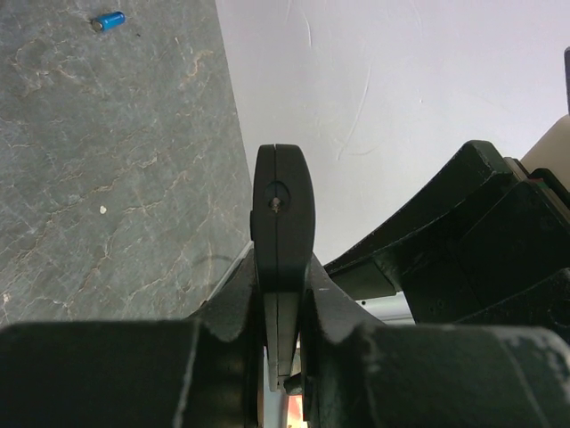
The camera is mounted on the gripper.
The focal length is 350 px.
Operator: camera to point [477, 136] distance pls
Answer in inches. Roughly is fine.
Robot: 28in.
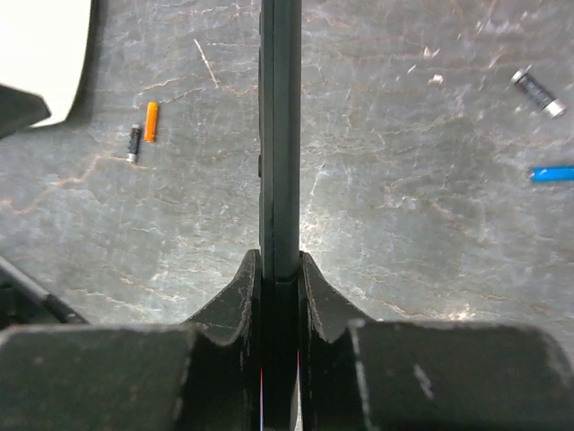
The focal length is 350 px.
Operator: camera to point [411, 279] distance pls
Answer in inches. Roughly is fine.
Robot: 11in.
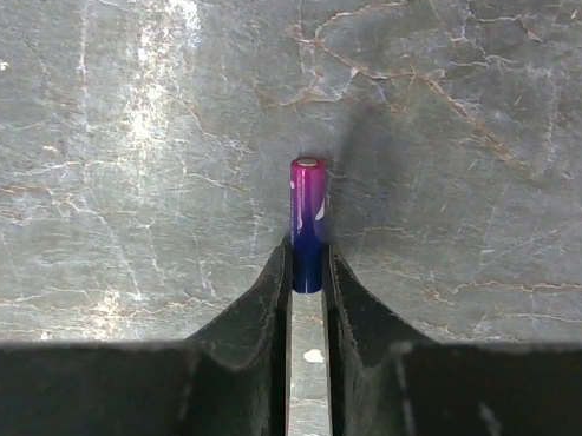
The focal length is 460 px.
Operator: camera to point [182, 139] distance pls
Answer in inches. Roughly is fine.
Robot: 5in.
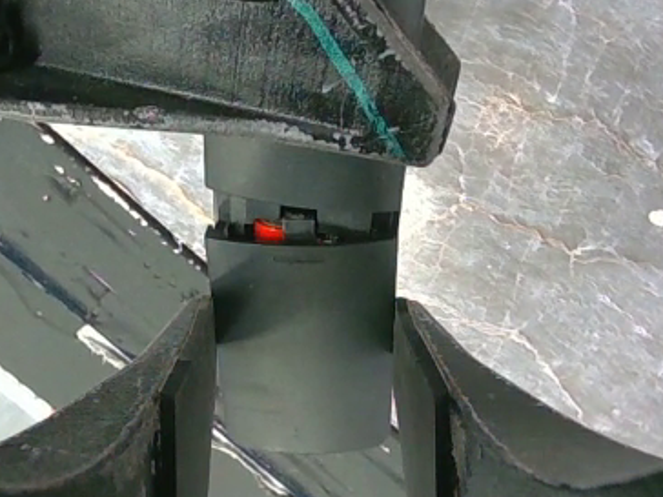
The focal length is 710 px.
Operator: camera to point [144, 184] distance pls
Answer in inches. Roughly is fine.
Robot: 12in.
